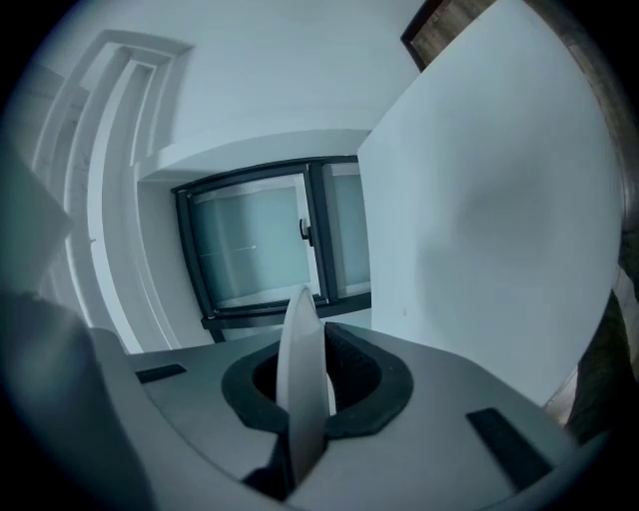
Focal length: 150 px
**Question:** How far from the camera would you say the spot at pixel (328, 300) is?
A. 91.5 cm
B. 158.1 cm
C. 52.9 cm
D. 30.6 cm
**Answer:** A. 91.5 cm

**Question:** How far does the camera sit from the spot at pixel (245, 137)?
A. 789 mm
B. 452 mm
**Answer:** B. 452 mm

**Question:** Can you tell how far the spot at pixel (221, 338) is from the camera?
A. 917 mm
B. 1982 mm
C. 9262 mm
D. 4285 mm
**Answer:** A. 917 mm

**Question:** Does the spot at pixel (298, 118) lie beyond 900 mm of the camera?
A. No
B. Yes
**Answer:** A. No

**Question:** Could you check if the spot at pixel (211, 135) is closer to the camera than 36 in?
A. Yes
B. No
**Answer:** A. Yes

